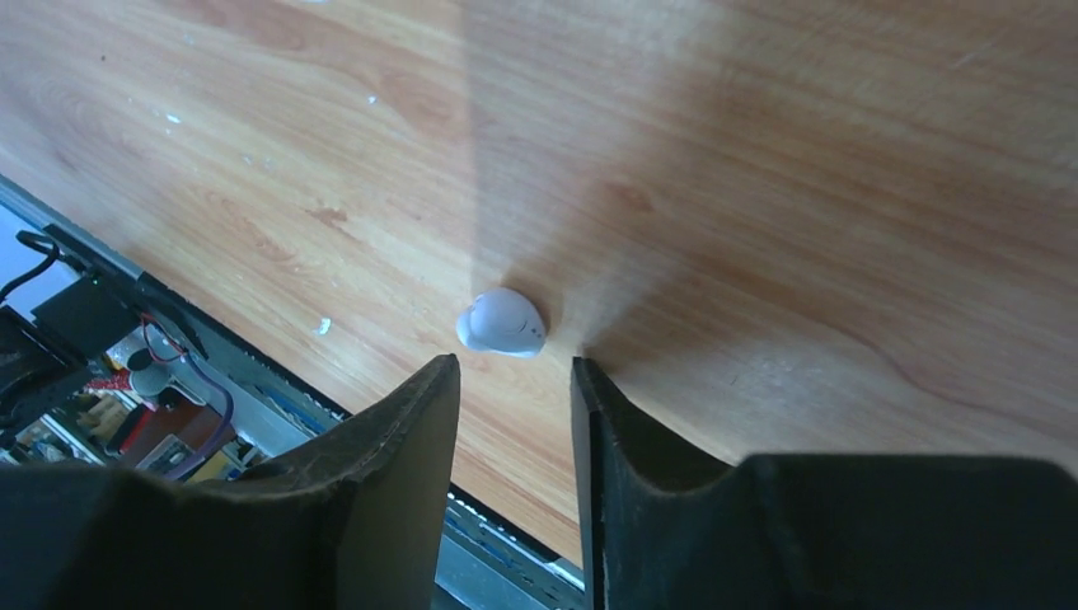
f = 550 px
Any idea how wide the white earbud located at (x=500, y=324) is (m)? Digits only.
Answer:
0.022
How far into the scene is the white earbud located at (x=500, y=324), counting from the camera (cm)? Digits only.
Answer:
14.0
